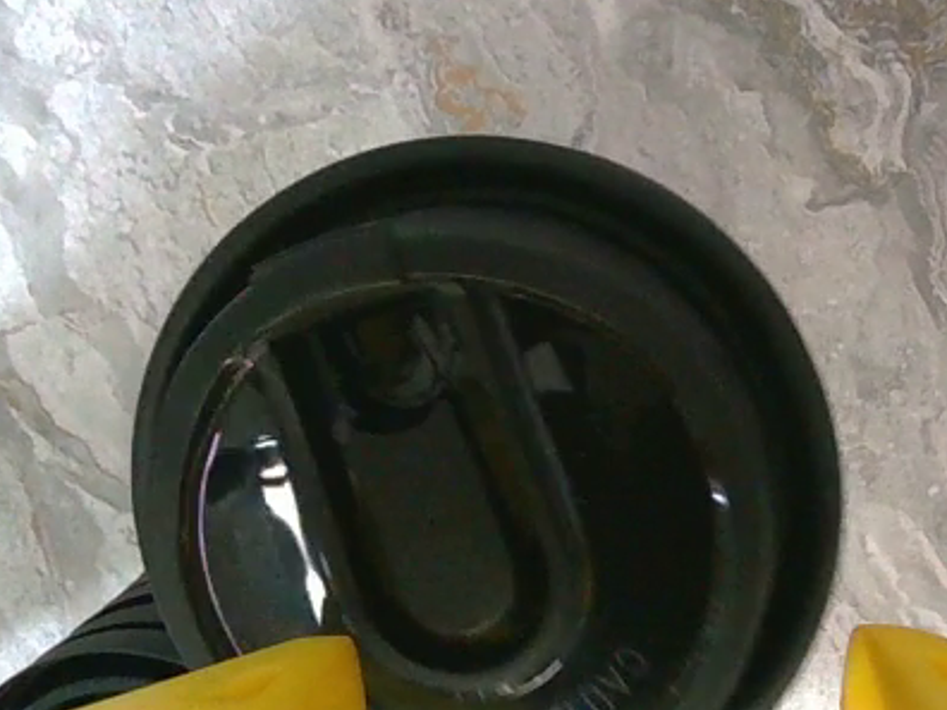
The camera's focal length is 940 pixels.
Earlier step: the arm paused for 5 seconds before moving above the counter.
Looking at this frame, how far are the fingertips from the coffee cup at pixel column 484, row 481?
24 mm.
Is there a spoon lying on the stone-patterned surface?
No, there isn't.
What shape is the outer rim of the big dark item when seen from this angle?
Its outer rim is round.
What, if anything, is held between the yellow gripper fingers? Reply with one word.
Nothing
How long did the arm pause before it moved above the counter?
The arm paused for 5 seconds.
